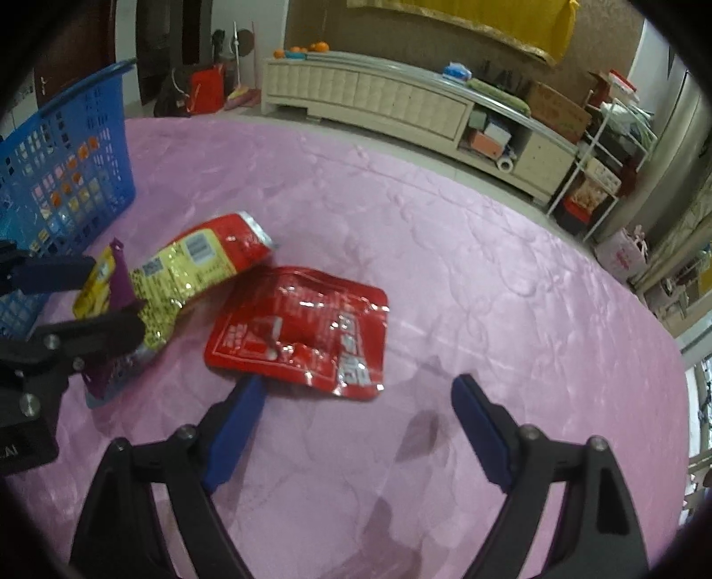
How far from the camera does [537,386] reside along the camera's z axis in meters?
0.139

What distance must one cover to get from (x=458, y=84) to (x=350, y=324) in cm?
132.7

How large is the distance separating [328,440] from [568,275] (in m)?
0.253

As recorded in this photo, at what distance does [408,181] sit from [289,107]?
5.223ft

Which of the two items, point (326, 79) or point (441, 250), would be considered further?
point (326, 79)

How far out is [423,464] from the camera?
0.359ft

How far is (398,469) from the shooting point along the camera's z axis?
10.7 centimetres

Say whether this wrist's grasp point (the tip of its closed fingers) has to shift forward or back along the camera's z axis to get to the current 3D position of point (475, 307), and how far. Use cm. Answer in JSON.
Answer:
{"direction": "forward", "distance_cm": 3.5}

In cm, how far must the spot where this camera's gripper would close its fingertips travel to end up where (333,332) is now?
2.5

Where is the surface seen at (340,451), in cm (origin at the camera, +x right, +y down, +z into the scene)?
(-0.8, 6.7, 10.8)

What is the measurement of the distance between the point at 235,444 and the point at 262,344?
0.054m

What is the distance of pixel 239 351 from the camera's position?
12.3cm

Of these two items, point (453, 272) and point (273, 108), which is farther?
point (273, 108)

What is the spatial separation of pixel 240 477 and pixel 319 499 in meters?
0.036

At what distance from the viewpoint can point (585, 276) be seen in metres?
0.211

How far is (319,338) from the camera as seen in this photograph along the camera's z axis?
13.0cm

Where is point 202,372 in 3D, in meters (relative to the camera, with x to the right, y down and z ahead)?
(-0.077, 0.035, 0.116)

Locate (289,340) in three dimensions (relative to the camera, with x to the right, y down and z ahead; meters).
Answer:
(-0.033, 0.019, 0.128)

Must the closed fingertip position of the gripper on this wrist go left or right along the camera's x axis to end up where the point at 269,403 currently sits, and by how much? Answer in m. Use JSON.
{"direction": "left", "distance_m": 0.042}

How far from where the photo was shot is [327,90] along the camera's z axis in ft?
3.509

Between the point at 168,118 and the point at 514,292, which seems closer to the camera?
the point at 514,292

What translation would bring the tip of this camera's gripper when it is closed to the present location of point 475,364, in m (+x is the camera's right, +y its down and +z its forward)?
(0.066, -0.001, 0.013)

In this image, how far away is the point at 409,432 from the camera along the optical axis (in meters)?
0.117

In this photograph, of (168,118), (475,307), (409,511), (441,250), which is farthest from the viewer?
(168,118)

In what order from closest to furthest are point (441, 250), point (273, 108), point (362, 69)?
point (441, 250) < point (362, 69) < point (273, 108)

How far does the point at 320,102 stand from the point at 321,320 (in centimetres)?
146.4

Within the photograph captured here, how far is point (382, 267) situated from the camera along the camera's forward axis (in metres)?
0.170
